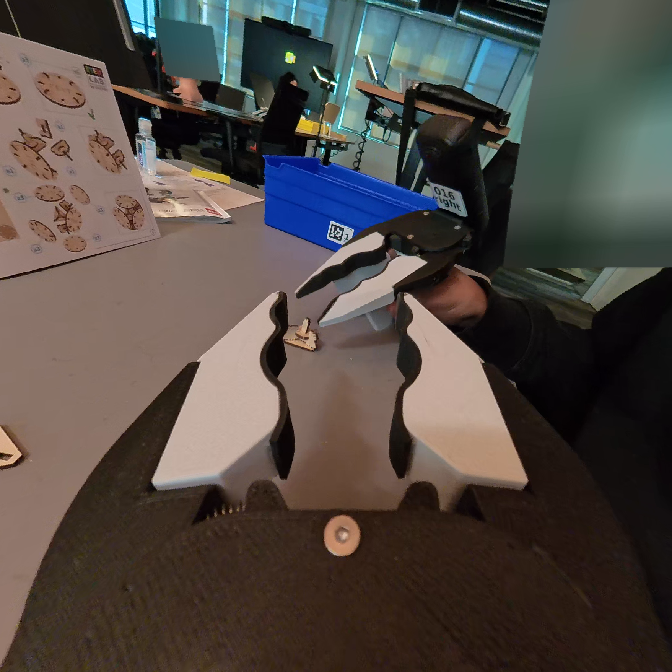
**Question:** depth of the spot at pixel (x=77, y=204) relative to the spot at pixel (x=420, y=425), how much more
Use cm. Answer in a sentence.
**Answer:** Taking the spot at pixel (x=420, y=425) as the reference, the spot at pixel (x=77, y=204) is farther away by 22.0 cm.

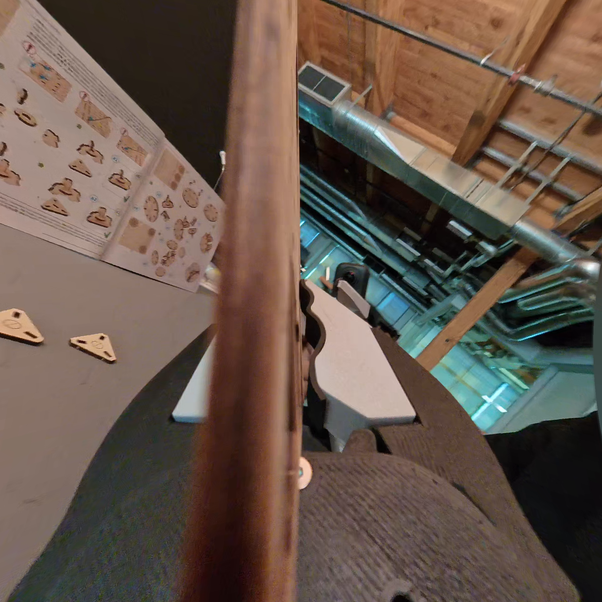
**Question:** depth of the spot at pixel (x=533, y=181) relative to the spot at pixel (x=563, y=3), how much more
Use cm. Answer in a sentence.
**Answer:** Taking the spot at pixel (x=563, y=3) as the reference, the spot at pixel (x=533, y=181) is farther away by 106.8 cm.

